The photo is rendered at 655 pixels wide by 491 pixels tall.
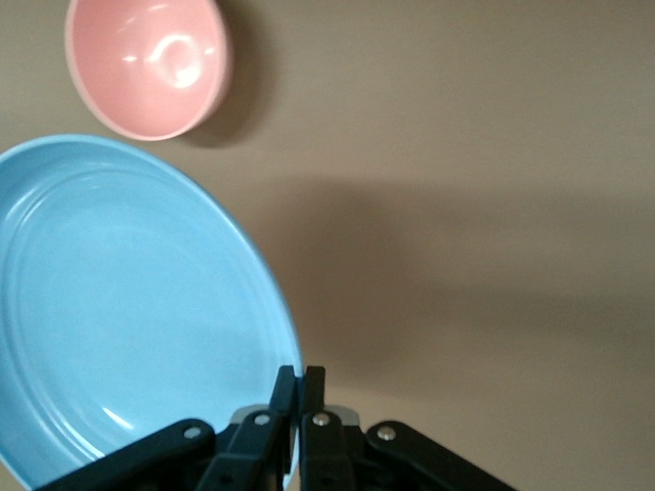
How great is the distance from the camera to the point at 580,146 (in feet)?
1.02

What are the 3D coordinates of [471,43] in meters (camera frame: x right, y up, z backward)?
(0.111, 0.160, -0.308)

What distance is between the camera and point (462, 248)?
346mm

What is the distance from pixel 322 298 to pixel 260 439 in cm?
28.0

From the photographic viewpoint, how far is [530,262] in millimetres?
337

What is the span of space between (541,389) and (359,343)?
0.570 feet

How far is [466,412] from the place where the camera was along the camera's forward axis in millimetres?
387

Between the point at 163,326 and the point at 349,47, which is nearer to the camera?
the point at 163,326

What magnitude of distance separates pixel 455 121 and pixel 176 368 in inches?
10.85

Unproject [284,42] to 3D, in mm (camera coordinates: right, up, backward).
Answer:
(-39, 175, -337)

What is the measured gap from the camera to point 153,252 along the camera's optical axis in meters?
0.17

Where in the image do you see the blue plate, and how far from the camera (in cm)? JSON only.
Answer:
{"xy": [124, 308], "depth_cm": 17.7}

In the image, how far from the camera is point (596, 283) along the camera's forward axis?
0.33 meters

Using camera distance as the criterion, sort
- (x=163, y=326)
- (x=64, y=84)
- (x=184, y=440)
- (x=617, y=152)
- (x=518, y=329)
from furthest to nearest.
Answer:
1. (x=64, y=84)
2. (x=518, y=329)
3. (x=617, y=152)
4. (x=163, y=326)
5. (x=184, y=440)

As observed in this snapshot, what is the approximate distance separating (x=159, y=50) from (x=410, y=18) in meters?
0.22

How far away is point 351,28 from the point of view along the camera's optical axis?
12.72 inches

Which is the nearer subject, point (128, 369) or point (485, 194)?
point (128, 369)

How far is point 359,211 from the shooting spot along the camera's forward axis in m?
0.36
